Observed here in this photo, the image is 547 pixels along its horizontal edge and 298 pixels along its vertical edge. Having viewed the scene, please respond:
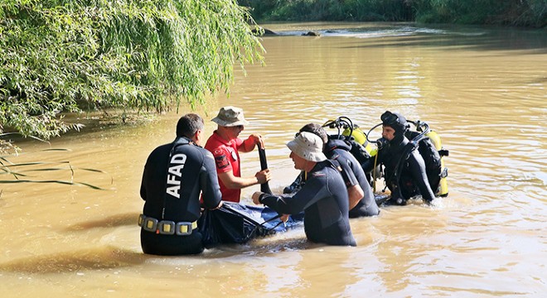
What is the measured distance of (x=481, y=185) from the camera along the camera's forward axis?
9148 millimetres

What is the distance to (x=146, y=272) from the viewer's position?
621cm

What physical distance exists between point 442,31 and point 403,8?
55.8 feet

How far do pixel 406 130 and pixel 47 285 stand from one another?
4.23 meters

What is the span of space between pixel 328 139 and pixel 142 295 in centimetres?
275

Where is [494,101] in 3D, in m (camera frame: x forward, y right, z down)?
(15.45, 4.72, -1.02)

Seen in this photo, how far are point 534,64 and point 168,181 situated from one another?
18.4 m

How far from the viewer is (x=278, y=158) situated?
10.9m

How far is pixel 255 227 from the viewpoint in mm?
7043

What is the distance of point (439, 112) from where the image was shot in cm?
1441

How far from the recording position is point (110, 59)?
413 inches

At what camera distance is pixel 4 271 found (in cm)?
632

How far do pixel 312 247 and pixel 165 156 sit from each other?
5.34 feet

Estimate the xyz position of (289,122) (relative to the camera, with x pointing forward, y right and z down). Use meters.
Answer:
(13.59, 0.30, -0.49)

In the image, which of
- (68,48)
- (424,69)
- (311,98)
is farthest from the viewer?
(424,69)

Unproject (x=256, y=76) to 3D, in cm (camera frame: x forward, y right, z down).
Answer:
(2122, -50, -213)

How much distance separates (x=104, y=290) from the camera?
5863mm

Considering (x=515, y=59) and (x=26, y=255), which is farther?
(x=515, y=59)

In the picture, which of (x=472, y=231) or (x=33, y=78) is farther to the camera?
(x=33, y=78)

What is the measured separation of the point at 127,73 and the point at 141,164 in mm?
1610

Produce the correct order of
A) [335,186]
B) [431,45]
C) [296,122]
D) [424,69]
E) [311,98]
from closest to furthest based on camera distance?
[335,186] < [296,122] < [311,98] < [424,69] < [431,45]

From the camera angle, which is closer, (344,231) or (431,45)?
(344,231)

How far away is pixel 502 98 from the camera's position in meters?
15.8
